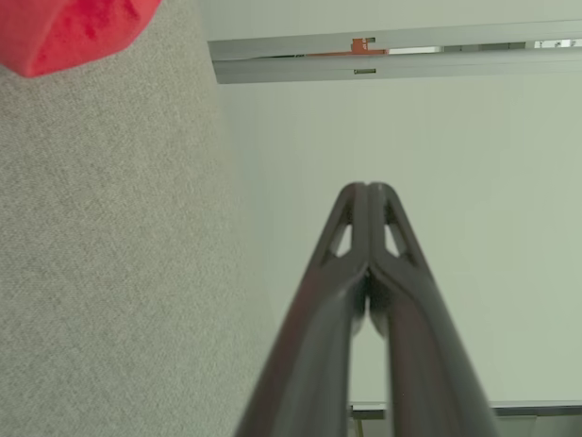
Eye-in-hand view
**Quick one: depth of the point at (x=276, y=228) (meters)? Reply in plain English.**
The point at (x=276, y=228) lies at roughly 0.948 metres from the camera.

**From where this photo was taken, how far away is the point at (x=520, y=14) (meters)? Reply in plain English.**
The distance between the camera and the point at (x=520, y=14) comes out to 0.613 metres.

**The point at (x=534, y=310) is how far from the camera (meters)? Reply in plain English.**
The point at (x=534, y=310) has a depth from the camera of 1.004 metres.

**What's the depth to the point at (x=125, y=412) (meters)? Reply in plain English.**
The estimated depth of the point at (x=125, y=412) from the camera is 0.269 metres.

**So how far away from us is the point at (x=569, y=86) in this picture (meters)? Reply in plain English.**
In camera coordinates, the point at (x=569, y=86) has a depth of 0.669 metres.

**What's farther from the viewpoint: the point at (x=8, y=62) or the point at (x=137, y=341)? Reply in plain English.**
Depth comparison of the point at (x=8, y=62) and the point at (x=137, y=341): the farther is the point at (x=137, y=341).

